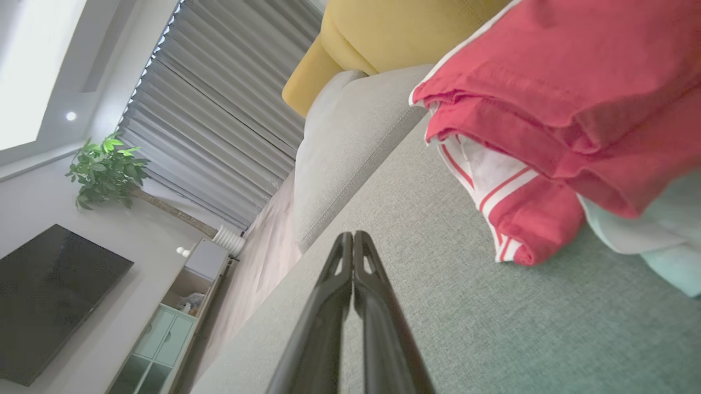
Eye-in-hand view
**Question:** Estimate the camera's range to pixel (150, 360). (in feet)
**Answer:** 5.9

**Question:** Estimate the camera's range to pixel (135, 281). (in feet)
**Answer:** 8.0

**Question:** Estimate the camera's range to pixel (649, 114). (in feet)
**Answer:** 0.3

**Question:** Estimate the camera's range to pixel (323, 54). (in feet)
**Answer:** 8.0

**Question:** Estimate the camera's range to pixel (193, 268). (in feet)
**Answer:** 8.5

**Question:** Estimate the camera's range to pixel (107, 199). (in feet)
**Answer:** 9.2

